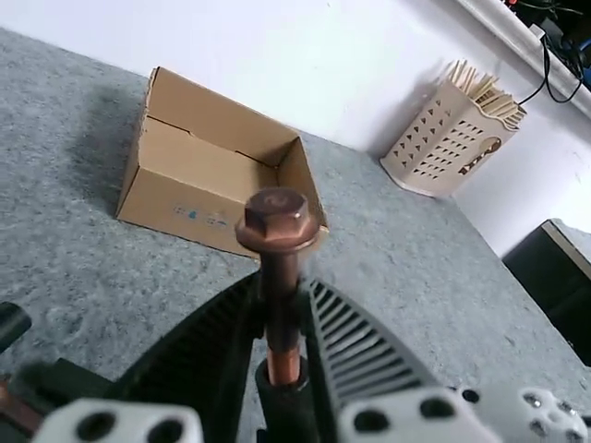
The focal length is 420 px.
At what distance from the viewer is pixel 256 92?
51.1cm

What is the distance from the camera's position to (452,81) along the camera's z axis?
0.564 metres

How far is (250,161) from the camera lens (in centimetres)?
42.1

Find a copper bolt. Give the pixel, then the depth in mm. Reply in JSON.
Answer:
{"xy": [276, 268], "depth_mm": 111}

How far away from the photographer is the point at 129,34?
0.407 metres

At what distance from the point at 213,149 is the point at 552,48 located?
1.749ft

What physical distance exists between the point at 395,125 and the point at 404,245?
24.2 centimetres

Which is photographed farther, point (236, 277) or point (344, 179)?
point (344, 179)

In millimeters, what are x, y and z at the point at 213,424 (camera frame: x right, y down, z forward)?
(-15, 38, 79)

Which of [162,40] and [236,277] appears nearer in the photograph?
[236,277]

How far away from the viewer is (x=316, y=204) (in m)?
0.353

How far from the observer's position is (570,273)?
39.82 inches

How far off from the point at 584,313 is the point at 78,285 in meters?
1.126

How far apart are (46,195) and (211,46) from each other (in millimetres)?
260

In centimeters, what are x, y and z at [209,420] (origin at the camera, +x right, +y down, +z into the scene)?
(-1.6, 3.8, 7.9)

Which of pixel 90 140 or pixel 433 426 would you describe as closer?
pixel 433 426

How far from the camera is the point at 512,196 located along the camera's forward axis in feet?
2.931

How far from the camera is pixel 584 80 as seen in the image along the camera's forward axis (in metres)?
0.687
